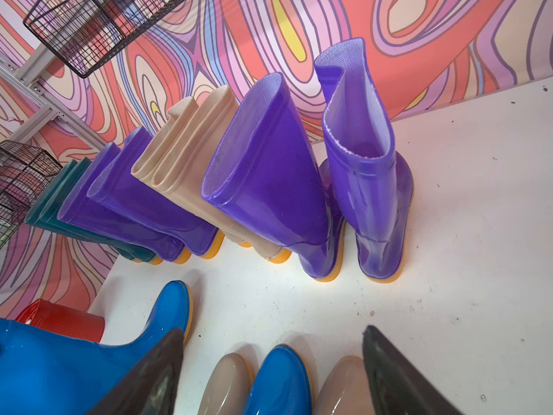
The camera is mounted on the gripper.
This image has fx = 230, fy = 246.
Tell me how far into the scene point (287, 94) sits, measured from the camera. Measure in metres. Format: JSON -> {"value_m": 0.25}
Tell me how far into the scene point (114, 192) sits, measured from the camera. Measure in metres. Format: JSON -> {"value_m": 0.37}
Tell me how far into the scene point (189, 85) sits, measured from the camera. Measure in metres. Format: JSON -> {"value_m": 0.60}
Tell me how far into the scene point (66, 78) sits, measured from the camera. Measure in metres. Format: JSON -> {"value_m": 0.65}
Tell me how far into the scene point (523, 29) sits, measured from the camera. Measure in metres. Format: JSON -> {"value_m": 0.39}
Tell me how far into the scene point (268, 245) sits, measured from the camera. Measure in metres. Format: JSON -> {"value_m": 0.42}
